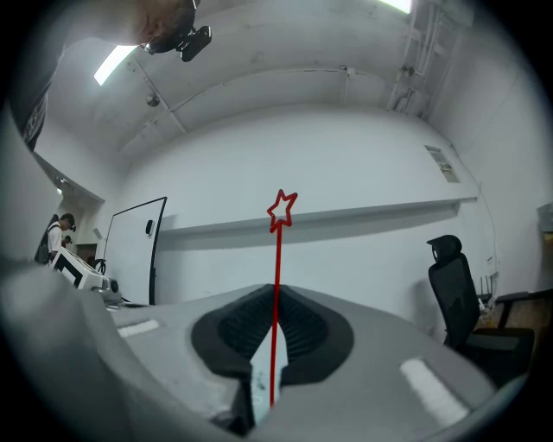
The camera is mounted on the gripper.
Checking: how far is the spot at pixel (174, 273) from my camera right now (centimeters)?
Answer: 95.2cm.
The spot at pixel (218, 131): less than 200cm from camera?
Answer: Yes.
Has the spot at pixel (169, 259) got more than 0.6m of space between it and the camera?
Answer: Yes.
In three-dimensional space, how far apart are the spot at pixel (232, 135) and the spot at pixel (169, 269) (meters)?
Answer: 1.550m.
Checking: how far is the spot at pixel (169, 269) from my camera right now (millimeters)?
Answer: 968mm.
